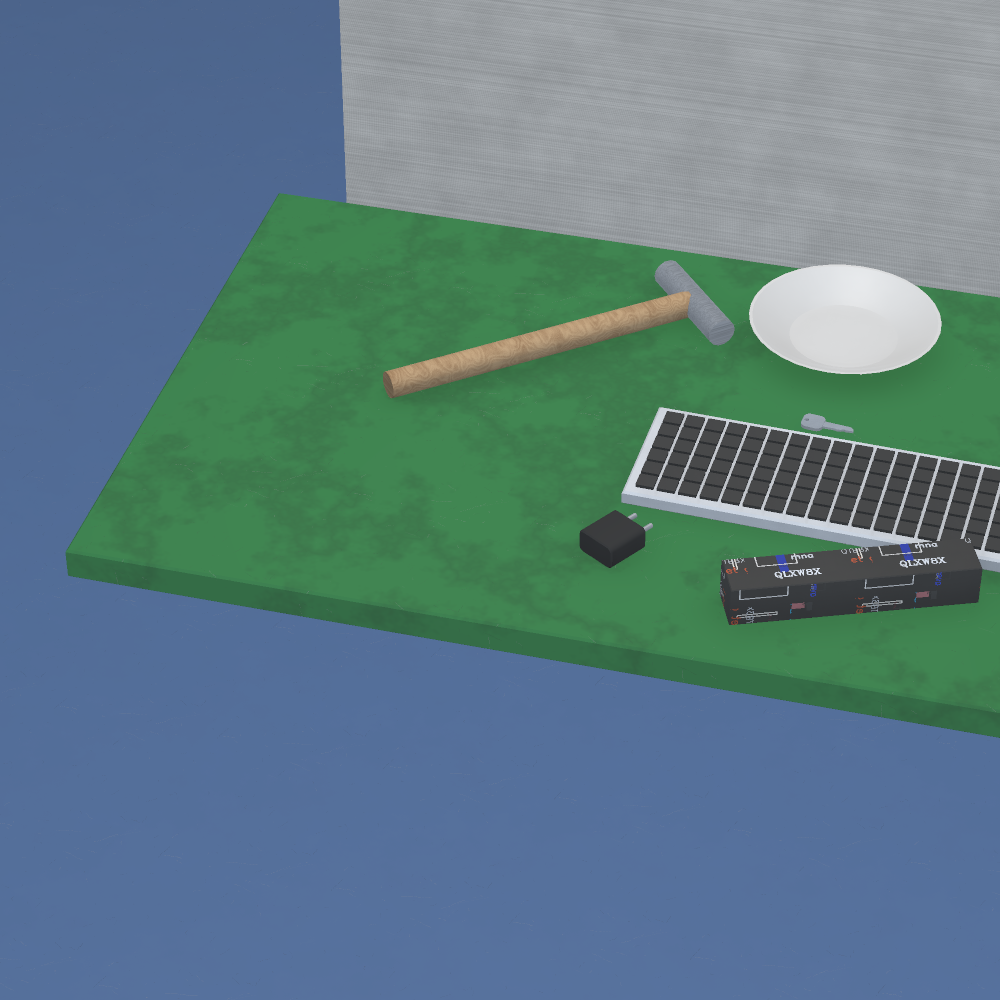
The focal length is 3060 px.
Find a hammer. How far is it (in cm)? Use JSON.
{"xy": [572, 335], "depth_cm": 281.3}
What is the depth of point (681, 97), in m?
3.144
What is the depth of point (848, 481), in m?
2.647
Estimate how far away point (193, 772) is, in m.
3.432
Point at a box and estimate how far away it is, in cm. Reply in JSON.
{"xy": [850, 581], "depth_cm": 251.1}
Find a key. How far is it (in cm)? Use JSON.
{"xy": [820, 423], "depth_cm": 273.6}
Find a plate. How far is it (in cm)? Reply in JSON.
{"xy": [845, 319], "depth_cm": 286.2}
